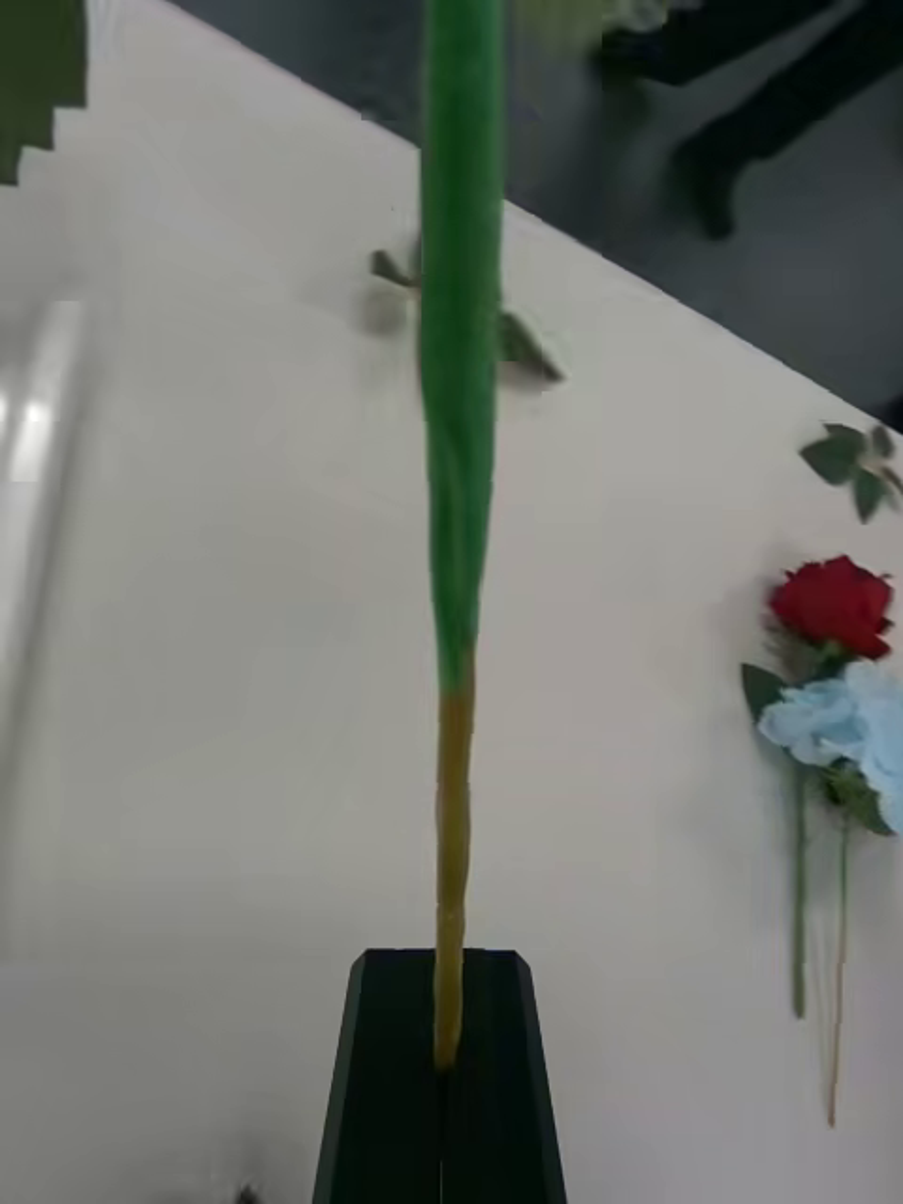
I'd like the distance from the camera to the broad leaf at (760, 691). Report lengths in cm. 51.9
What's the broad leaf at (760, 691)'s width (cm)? 2.7
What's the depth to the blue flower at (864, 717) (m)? 0.465
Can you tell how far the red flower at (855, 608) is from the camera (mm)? 515
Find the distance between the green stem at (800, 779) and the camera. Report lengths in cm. 53.3
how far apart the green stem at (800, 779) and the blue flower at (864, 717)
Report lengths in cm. 8.8
